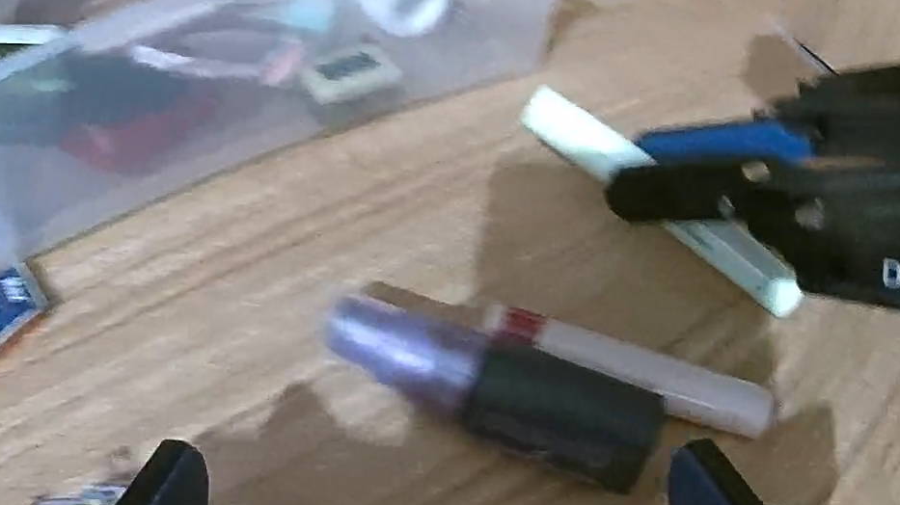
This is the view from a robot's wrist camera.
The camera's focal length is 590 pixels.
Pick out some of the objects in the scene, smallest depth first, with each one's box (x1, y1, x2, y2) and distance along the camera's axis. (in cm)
black and purple tube: [326, 296, 665, 492], 12.7 cm
white tube: [484, 305, 777, 438], 14.6 cm

